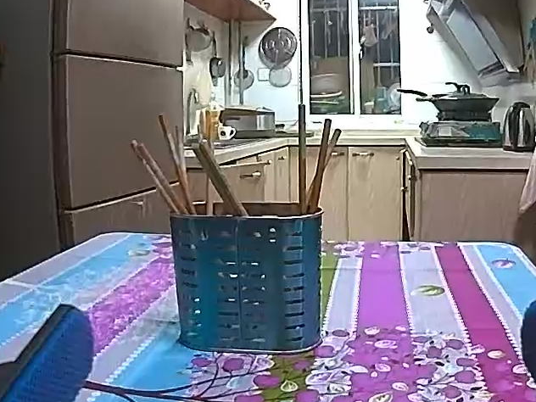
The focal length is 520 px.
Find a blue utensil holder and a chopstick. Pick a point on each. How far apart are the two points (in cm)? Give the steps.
Blue utensil holder: at (246, 275), depth ≈ 48.2 cm
Chopstick: at (152, 167), depth ≈ 47.3 cm
Offset in the image plane ≈ 13.4 cm
Depth offset = 48.2 − 47.3 = 0.9 cm
Distance = √(offset in the image plane² + depth offset²) = √(13.4² + 0.9²) = 13.4 cm
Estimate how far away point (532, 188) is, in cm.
166.1
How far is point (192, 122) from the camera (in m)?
3.123
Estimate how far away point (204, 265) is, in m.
0.486
